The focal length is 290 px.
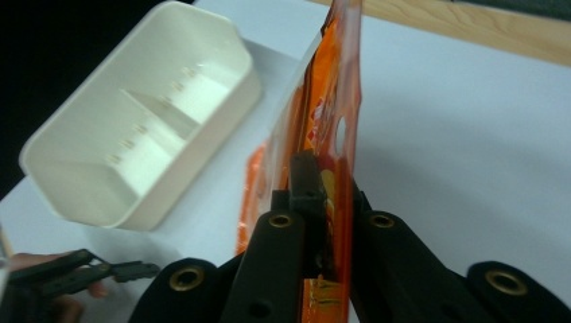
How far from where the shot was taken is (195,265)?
0.202ft

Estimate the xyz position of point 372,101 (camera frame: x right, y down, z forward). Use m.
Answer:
(0.090, -0.061, 0.301)

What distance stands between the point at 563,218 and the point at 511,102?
0.340ft

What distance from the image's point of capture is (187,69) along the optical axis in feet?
1.305

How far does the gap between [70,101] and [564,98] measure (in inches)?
18.59

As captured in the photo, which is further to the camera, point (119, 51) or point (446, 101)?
point (119, 51)

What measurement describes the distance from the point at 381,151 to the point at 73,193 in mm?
316

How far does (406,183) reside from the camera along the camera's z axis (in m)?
0.255

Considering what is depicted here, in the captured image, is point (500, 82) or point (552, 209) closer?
point (552, 209)

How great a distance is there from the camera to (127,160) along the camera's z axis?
1.246ft

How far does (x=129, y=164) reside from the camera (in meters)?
0.375

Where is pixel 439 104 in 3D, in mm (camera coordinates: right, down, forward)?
(147, -54, 276)

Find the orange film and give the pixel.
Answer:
(333, 127)

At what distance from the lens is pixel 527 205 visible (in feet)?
0.719

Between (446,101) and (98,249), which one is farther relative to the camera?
(98,249)

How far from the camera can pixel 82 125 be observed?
0.336 metres

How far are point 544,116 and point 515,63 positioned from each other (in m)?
0.060

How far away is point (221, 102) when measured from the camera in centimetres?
29.6
